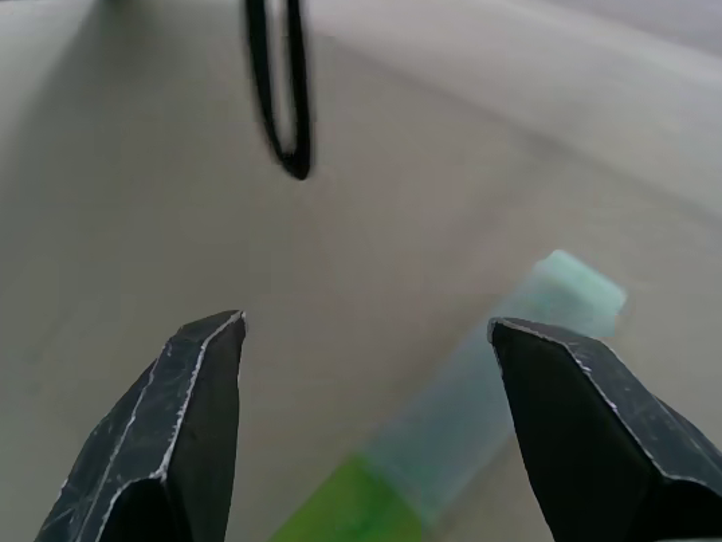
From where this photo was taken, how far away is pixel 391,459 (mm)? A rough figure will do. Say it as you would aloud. One hundred twenty-seven millimetres.
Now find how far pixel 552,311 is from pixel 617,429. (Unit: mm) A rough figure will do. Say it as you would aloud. Eighty-four millimetres.
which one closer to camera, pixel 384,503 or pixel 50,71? Pixel 384,503.
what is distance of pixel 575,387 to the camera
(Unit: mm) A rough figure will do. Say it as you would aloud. Seventy-four millimetres.
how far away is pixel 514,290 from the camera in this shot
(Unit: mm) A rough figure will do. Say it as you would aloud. One hundred fifty-one millimetres.
